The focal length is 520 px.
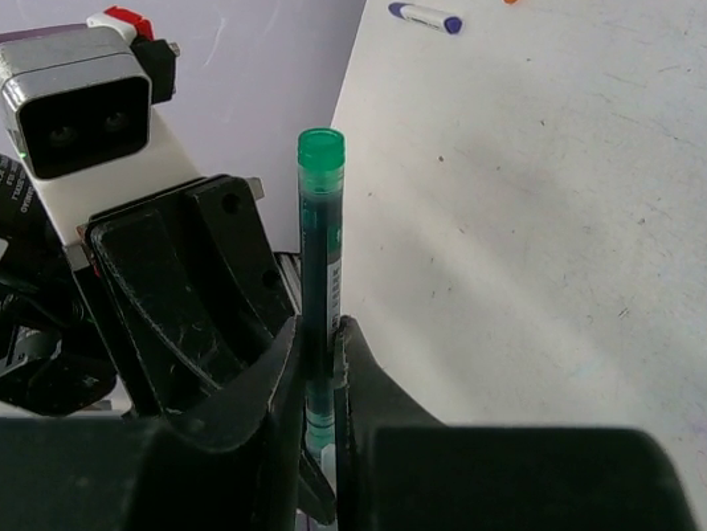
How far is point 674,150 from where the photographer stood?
0.24 metres

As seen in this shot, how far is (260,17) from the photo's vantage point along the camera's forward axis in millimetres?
593

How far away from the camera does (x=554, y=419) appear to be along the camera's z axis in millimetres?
285

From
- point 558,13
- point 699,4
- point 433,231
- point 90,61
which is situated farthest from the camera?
point 433,231

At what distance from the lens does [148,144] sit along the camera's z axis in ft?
0.61

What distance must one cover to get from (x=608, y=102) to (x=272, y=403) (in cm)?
26.2

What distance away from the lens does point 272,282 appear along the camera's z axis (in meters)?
0.19

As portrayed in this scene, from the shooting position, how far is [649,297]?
0.24 meters

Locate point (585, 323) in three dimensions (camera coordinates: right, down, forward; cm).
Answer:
(12.2, 3.1, 27.3)

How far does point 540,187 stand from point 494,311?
0.274ft

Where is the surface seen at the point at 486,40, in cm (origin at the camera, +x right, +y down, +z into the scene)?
(9.5, -16.1, 37.1)

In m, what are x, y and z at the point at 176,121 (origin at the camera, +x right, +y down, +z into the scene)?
(-0.213, -0.174, 0.621)

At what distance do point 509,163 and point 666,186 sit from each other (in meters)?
0.11

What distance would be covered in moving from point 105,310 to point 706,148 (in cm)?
25.5

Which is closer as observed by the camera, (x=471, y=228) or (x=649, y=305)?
(x=649, y=305)

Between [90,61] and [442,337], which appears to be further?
[442,337]

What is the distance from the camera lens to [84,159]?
175 mm

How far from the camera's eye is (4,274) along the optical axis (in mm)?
226

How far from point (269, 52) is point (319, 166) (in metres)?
0.57

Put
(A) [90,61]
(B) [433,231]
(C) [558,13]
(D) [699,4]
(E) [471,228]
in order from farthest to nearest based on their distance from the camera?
(B) [433,231] > (E) [471,228] > (C) [558,13] > (D) [699,4] > (A) [90,61]

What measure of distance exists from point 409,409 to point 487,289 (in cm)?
27.5

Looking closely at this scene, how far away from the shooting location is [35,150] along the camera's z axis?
0.16m

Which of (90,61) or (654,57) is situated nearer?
(90,61)
